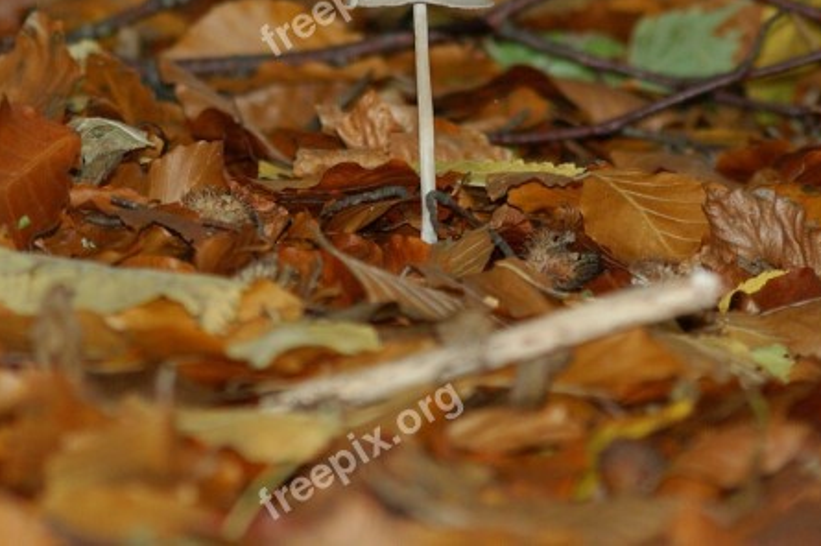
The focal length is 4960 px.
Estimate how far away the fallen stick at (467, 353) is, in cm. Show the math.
Opposite edges: (267, 408), (722, 281)
Physical size ≈ 16.6 cm
Size in pixels = √((722 - 267)² + (408 - 281)²) = 472 px
Depth = focal length × physical size / size in pixels = 4960 × 16.6 / 472 = 174.4 cm
